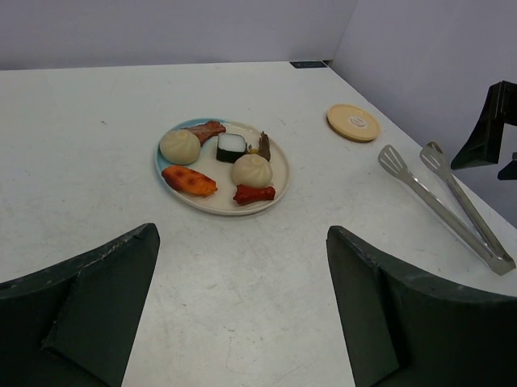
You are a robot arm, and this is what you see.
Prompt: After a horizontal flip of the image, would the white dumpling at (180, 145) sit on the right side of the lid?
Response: Yes.

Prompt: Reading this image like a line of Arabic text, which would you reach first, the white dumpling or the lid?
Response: The lid.

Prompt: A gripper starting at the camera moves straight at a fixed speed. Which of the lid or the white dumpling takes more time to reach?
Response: The lid.

